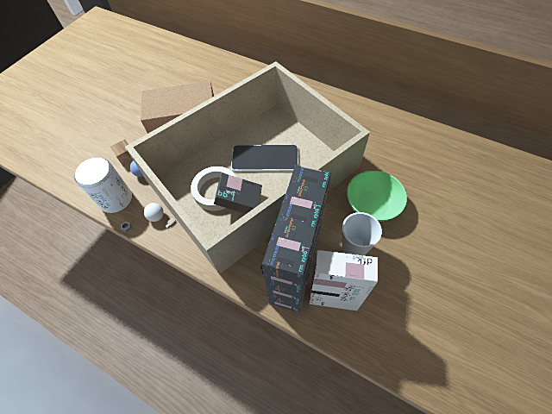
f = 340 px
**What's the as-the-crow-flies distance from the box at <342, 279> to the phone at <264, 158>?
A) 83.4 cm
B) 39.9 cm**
B)

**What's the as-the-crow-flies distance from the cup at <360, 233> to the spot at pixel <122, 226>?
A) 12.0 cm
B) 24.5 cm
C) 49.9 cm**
C)

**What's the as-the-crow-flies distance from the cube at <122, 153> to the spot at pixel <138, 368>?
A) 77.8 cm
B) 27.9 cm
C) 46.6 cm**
A)

